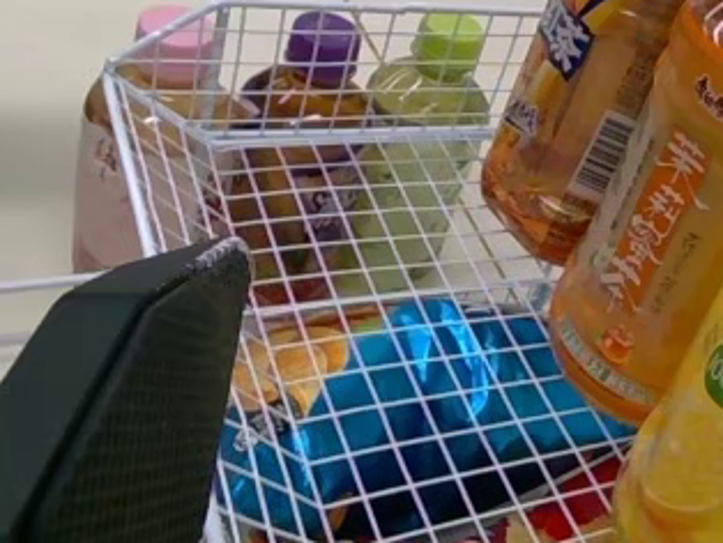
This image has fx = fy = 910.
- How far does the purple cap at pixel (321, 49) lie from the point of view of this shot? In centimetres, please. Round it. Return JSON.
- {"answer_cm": 40}
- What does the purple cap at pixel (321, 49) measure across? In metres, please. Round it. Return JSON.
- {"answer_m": 0.03}
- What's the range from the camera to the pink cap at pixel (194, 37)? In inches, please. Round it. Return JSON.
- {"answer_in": 13}
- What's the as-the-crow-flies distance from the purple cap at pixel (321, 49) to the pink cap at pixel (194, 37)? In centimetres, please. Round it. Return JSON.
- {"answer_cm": 8}
